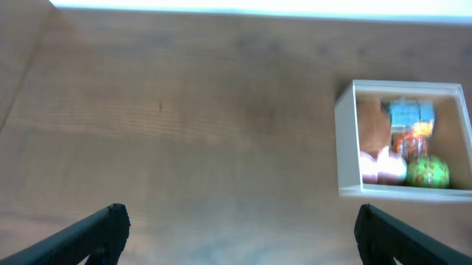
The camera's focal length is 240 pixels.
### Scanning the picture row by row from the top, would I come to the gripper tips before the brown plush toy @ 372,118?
No.

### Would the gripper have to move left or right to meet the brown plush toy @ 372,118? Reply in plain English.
Right!

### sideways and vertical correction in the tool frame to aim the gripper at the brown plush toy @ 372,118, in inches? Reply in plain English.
Go 9.5 in right and 3.6 in down.

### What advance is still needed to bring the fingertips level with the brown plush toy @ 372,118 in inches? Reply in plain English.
Around 12.7 in forward.

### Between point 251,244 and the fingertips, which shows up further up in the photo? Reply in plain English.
In the photo, the fingertips appear further up.

